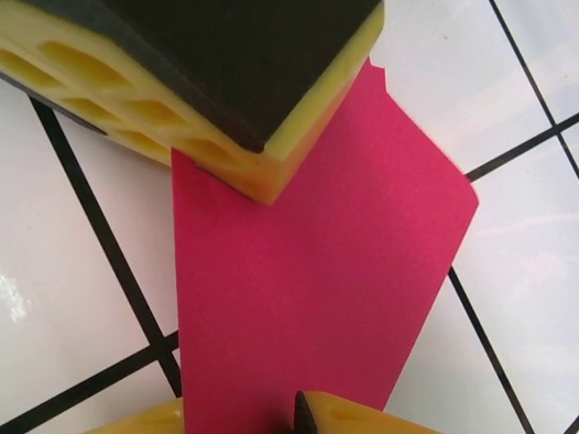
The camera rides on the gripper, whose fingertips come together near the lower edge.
What is the Euclidean distance from the gripper fingertips to the paper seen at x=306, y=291 in cm? Number only.
3.7
